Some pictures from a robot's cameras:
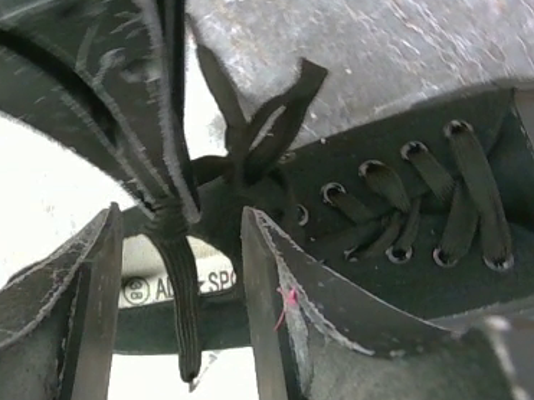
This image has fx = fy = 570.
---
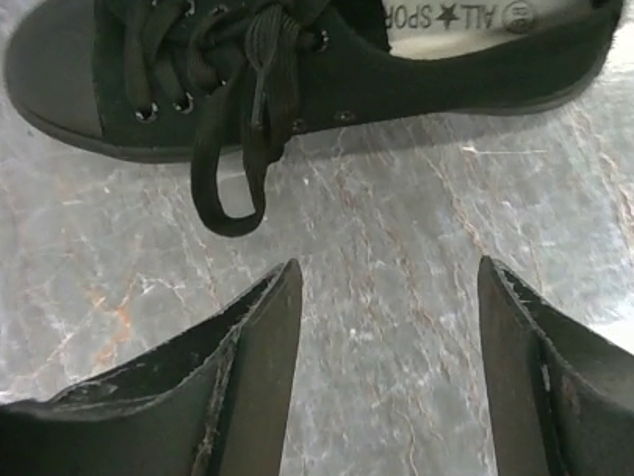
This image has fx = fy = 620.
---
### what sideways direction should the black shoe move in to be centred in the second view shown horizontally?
Right.

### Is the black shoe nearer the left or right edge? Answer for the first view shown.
Right.

